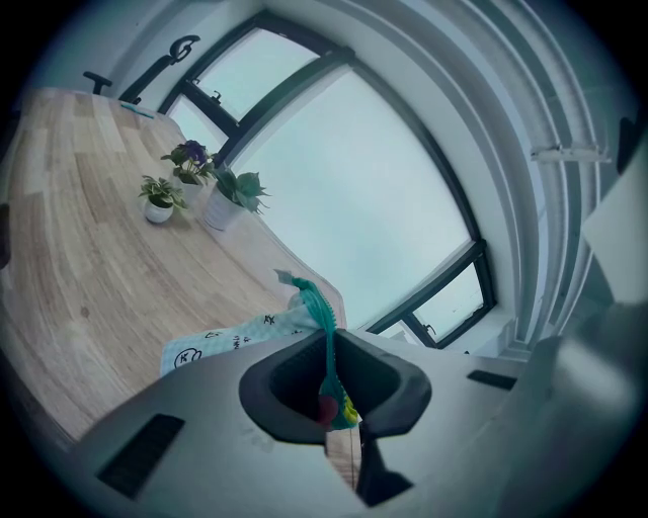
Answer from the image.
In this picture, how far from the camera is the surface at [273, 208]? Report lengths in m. approximately 0.954 metres
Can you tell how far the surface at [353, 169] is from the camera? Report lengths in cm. approximately 87.0 centimetres
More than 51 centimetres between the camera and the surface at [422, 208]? yes
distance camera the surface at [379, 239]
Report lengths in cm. approximately 102.0 centimetres
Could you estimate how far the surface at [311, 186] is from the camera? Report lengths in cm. approximately 90.8 centimetres
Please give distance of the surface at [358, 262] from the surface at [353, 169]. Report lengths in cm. approximately 62.6 centimetres
